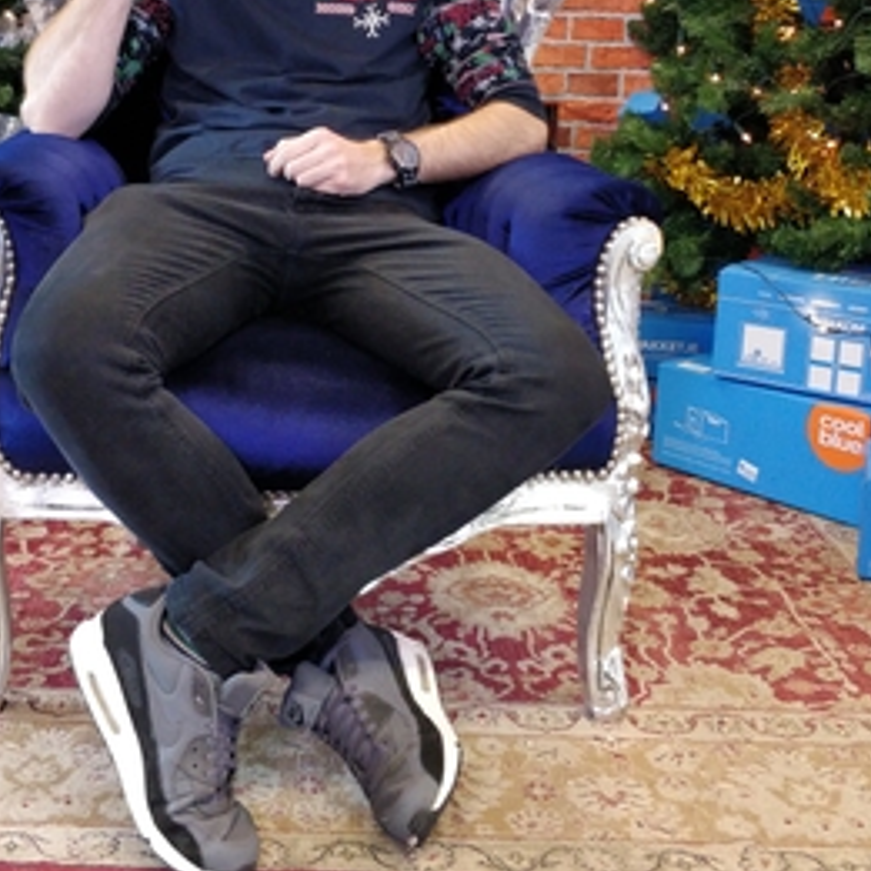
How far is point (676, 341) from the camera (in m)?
3.500
